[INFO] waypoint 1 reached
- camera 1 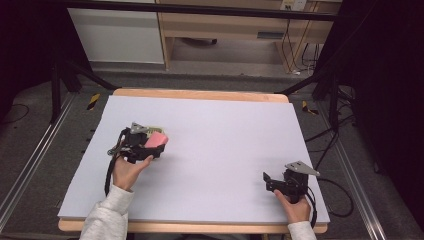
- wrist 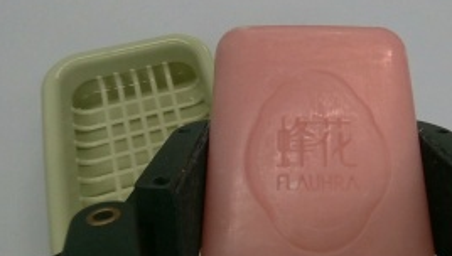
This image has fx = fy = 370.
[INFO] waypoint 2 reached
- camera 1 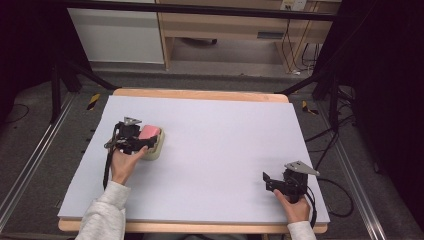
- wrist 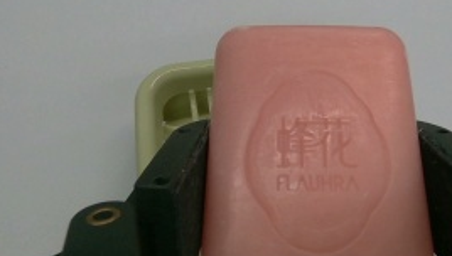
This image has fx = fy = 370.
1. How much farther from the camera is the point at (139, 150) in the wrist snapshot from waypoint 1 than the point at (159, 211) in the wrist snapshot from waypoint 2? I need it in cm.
12.0 centimetres
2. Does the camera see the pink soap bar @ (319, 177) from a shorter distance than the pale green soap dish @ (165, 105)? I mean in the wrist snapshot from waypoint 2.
Yes
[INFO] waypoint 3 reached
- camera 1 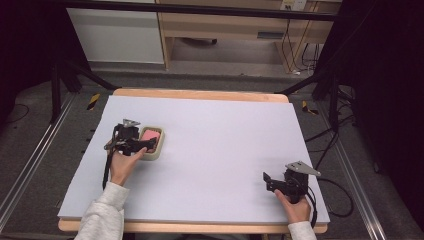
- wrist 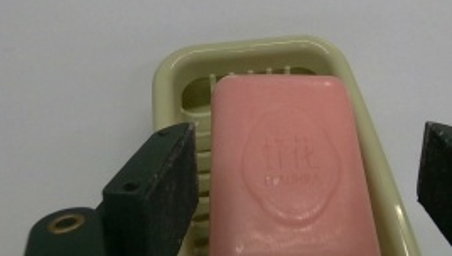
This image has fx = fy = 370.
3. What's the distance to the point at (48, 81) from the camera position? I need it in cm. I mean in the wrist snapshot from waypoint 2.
21.6 centimetres
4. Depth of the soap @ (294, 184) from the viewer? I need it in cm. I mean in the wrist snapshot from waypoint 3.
11.5 centimetres
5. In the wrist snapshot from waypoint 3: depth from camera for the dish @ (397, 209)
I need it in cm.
12.7 centimetres
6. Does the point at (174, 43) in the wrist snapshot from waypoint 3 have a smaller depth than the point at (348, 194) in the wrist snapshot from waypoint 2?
No
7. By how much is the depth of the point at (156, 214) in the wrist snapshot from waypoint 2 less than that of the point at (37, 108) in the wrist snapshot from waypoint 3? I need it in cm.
12.1 centimetres
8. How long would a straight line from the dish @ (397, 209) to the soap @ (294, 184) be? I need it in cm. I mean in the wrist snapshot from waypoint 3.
4.4 centimetres
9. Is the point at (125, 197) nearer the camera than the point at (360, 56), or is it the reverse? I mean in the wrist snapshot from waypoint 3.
The point at (125, 197)
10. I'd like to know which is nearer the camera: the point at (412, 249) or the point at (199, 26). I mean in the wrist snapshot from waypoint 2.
The point at (412, 249)
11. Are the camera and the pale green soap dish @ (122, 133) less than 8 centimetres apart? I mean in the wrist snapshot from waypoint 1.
No
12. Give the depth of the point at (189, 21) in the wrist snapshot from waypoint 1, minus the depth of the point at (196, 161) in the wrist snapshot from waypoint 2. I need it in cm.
17.2 centimetres
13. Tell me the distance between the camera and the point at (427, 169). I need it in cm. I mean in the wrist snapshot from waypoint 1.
8.0 centimetres
